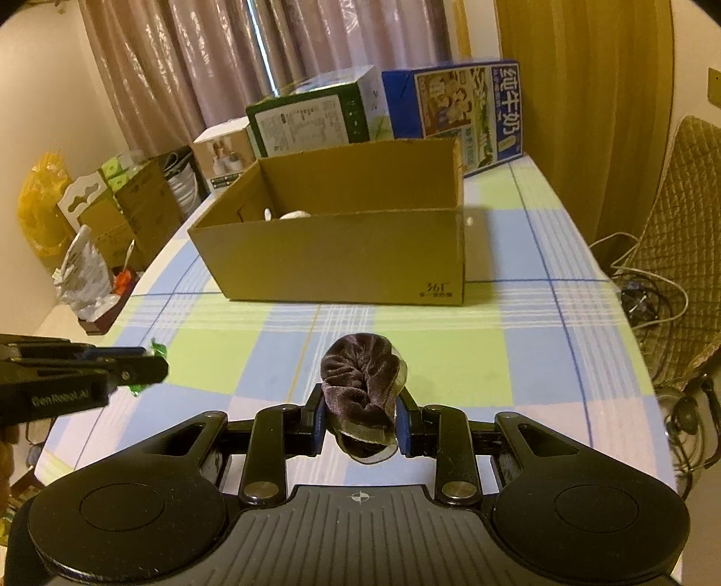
how far away is point (217, 324) from the camera in this shot
In inches, please. Digits only. 17.7
Checking: how far is point (212, 501) from my camera right now (inches)? Digits only. 2.0
Which is the more faraway one, point (382, 146) or point (108, 187)? point (108, 187)
hey which is further back, point (408, 204) or point (299, 326) point (408, 204)
From this vantage point, how far off is point (339, 80) (inches)? Digits only. 18.5
How far is point (339, 80) to point (299, 326) (inches)? Digits only. 16.1
